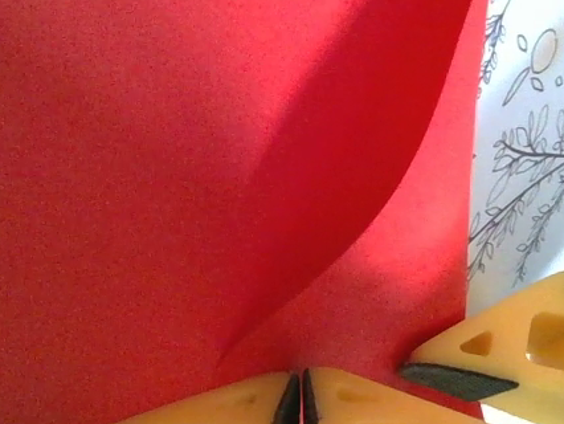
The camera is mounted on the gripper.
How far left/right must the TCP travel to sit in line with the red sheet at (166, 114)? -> Should be 0.6 inches left.
